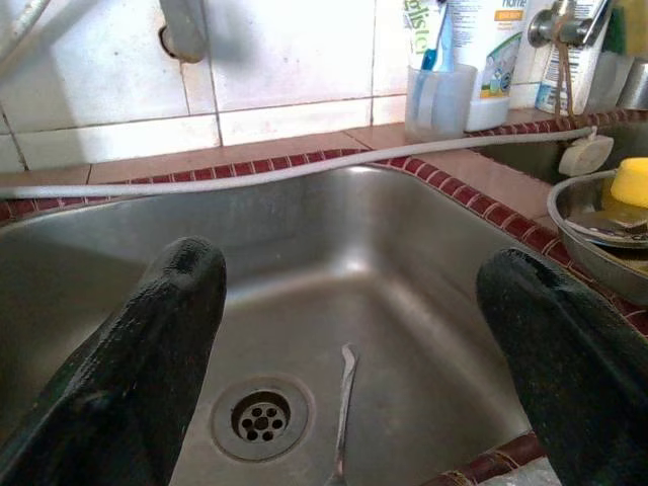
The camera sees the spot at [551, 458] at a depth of 75 mm.
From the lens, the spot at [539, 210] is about 313 mm away.
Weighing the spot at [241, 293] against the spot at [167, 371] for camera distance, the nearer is the spot at [167, 371].
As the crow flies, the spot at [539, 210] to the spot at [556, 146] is 270 mm.
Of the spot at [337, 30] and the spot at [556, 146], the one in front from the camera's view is the spot at [337, 30].
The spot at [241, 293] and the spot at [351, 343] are 129 mm apart.
